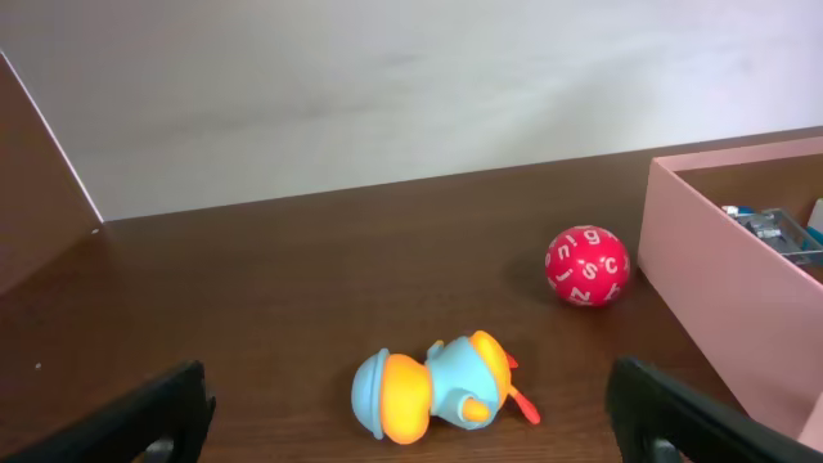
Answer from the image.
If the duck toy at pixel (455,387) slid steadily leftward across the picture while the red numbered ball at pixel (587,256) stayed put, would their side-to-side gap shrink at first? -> No.
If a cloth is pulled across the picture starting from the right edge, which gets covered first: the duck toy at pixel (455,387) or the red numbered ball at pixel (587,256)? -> The red numbered ball.
